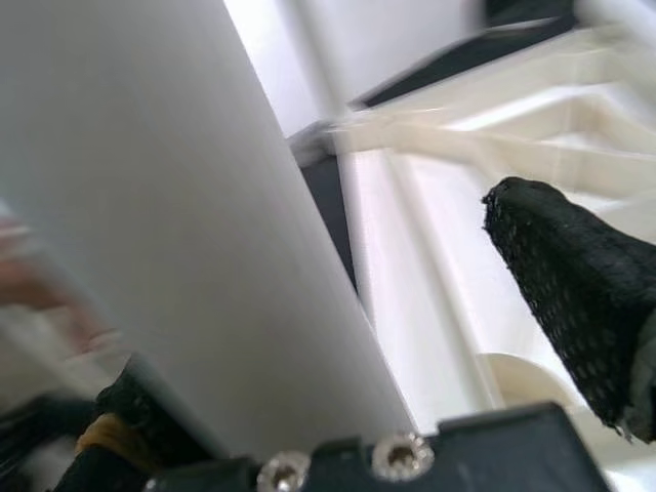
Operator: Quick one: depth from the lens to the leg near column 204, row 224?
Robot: Roughly 6.3 cm.
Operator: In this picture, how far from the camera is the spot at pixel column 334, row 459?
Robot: Roughly 5.3 cm.
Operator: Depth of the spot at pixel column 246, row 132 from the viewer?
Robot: Roughly 6.4 cm.
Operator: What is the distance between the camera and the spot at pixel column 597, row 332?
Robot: Roughly 6.3 cm.
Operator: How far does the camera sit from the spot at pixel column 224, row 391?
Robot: Roughly 7.2 cm.
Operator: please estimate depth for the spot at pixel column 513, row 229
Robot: Roughly 8.6 cm.
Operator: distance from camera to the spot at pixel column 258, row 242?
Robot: Roughly 6.9 cm.
